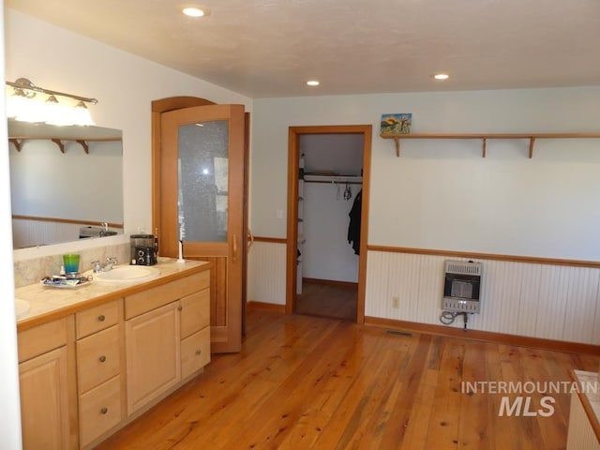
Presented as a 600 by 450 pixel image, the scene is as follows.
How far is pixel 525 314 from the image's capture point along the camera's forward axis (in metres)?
4.17

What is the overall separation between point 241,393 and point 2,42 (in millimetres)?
2620

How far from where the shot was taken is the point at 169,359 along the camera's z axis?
296 cm

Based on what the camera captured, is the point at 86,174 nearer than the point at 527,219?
Yes

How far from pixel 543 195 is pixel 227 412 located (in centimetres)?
329

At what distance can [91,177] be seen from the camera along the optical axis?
2990 millimetres

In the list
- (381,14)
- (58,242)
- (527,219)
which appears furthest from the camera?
(527,219)

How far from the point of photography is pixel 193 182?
12.2 feet

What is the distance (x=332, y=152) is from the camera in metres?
6.31

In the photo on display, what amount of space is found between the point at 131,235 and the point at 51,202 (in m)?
0.63

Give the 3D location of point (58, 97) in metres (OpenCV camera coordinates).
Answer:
(-1.47, -0.78, 2.71)

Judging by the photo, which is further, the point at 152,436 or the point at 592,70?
the point at 592,70

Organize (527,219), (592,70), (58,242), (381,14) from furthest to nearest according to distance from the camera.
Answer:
(527,219), (592,70), (58,242), (381,14)

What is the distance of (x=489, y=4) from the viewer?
7.01 ft

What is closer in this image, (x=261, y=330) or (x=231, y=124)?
(x=231, y=124)

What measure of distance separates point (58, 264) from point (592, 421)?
2.78 m

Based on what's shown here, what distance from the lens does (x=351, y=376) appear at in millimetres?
3475

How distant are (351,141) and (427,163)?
1948 millimetres

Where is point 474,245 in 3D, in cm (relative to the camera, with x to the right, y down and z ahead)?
(169, 19, 429)

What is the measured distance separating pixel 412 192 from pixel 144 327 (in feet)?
9.39

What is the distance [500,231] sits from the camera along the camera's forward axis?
13.8 ft

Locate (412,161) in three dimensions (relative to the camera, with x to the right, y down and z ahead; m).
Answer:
(1.13, -0.63, 4.43)

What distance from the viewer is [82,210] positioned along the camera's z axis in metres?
2.95
